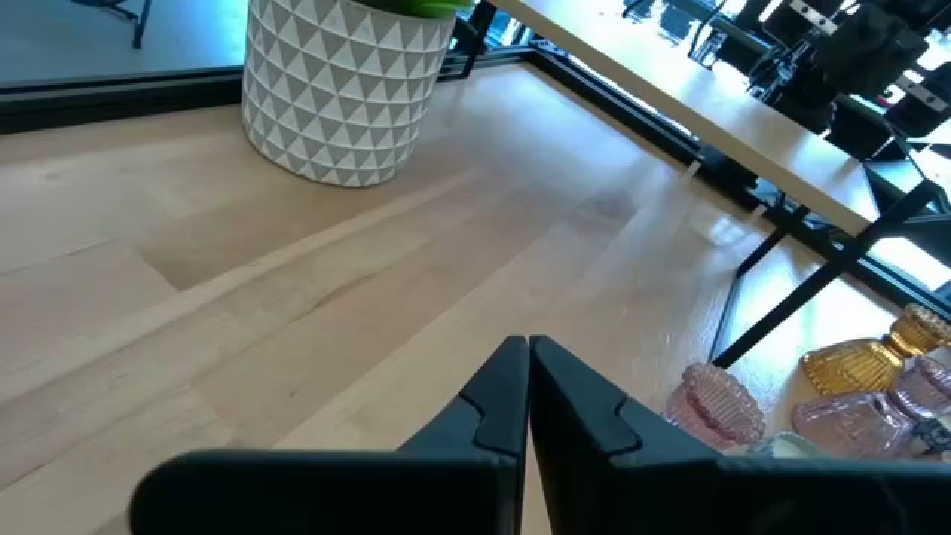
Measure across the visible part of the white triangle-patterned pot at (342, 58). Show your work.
Physical size ≈ 12.1 cm
Edge pixels: (243, 75), (425, 107)
Size in pixels = √((425 - 243)² + (107 - 75)²) = 185 px
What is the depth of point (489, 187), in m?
0.434
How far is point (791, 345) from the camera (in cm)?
44.7
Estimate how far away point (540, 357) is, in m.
0.091
